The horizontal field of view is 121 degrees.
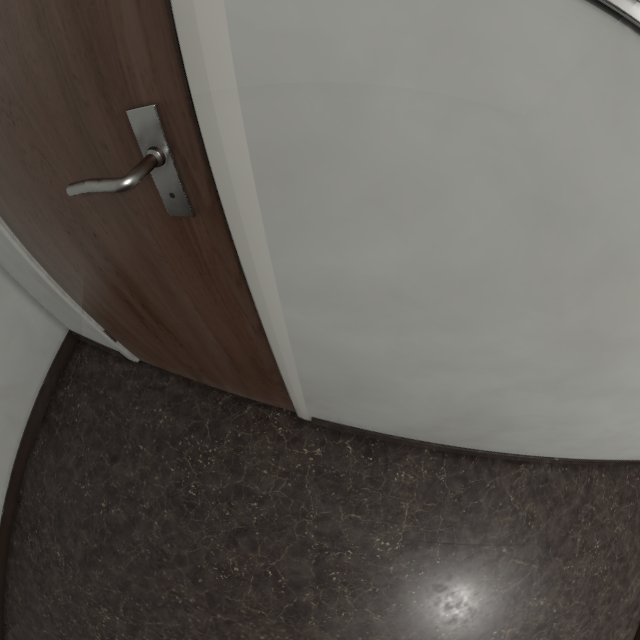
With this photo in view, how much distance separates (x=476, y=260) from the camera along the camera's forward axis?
0.258m

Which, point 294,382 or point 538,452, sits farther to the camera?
point 538,452

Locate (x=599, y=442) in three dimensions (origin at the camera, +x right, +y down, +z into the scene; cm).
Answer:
(91.8, 40.2, 63.3)

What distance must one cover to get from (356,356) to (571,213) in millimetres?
390

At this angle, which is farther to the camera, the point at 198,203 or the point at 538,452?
the point at 538,452

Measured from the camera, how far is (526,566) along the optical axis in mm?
725

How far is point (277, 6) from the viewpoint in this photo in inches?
4.51

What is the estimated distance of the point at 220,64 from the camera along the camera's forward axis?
0.512ft

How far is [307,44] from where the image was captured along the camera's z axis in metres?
0.137

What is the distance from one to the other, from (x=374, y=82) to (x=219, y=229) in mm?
252

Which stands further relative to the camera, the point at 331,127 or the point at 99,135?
the point at 99,135

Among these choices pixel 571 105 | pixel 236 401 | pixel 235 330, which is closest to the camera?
pixel 571 105

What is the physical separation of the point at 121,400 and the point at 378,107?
56.89 inches

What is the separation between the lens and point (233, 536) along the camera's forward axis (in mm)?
875

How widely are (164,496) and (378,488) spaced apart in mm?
826

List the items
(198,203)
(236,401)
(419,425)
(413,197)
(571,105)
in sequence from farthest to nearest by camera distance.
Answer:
(236,401), (419,425), (198,203), (413,197), (571,105)

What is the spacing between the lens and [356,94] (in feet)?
0.534

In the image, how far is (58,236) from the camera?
0.460 meters

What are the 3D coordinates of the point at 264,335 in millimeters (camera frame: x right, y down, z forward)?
(-107, 30, 575)

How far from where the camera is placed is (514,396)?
486 millimetres

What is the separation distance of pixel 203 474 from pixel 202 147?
1.116 metres

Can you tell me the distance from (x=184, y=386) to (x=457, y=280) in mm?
1189

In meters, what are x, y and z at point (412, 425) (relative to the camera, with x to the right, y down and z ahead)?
(0.268, 0.306, 0.814)
